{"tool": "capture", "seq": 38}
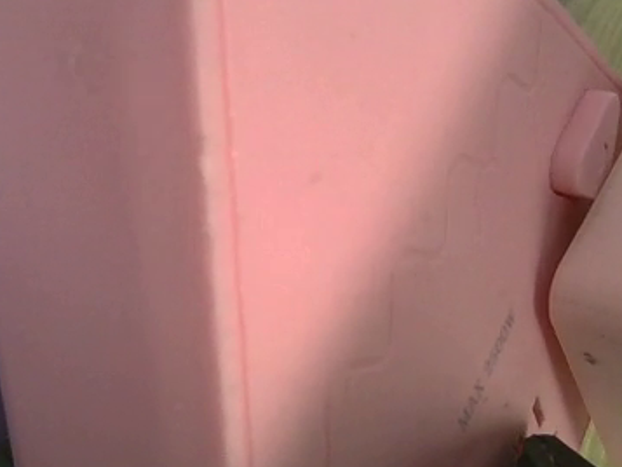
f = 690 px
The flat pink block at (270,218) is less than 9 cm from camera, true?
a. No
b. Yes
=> b. Yes
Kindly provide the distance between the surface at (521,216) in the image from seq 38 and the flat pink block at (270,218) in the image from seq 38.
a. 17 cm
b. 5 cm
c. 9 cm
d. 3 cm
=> b. 5 cm
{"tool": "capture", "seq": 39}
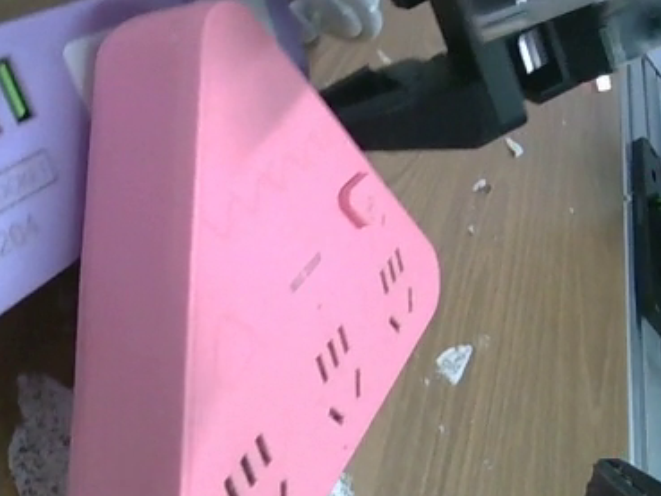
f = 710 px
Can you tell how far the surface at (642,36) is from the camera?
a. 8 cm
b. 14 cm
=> b. 14 cm
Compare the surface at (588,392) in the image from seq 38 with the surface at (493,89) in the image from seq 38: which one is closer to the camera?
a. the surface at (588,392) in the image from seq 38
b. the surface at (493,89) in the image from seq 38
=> b. the surface at (493,89) in the image from seq 38
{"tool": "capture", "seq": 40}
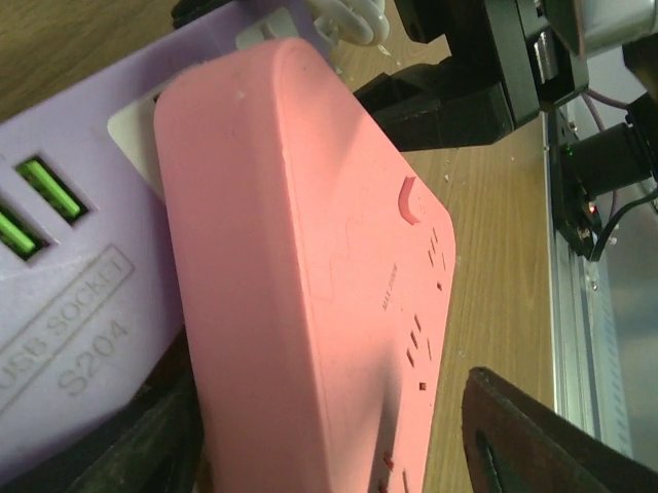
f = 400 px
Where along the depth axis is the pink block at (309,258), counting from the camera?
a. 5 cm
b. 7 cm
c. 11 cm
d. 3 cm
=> b. 7 cm
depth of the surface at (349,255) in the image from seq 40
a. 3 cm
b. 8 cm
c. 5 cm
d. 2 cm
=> b. 8 cm
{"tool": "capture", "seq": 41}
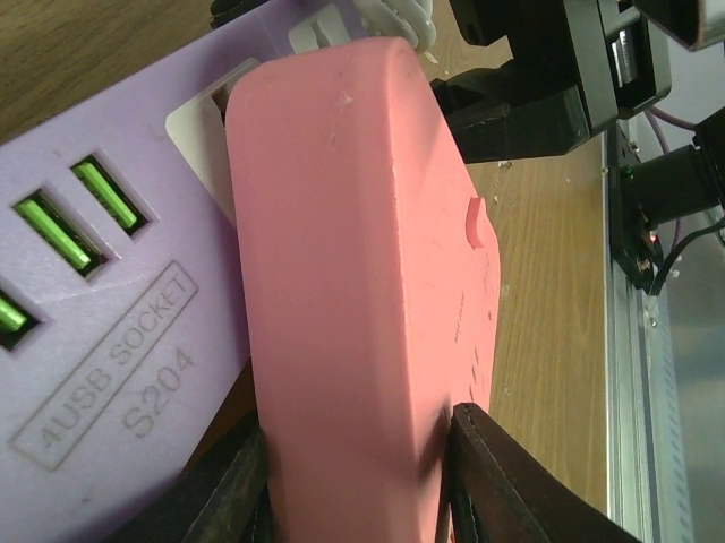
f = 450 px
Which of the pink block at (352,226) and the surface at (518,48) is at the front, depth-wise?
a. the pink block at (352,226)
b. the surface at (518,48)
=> a. the pink block at (352,226)
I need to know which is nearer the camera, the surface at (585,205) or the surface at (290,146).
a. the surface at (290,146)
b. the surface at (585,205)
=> a. the surface at (290,146)
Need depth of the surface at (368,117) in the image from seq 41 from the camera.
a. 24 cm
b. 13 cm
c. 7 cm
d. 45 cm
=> c. 7 cm
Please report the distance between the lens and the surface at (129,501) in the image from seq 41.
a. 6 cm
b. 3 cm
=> a. 6 cm
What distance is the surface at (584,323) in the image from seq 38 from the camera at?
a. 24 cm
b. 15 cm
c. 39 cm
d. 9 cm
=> d. 9 cm
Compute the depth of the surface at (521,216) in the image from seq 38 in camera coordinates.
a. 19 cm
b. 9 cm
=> b. 9 cm
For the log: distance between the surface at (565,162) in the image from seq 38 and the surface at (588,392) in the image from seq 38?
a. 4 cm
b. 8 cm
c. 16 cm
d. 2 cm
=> a. 4 cm
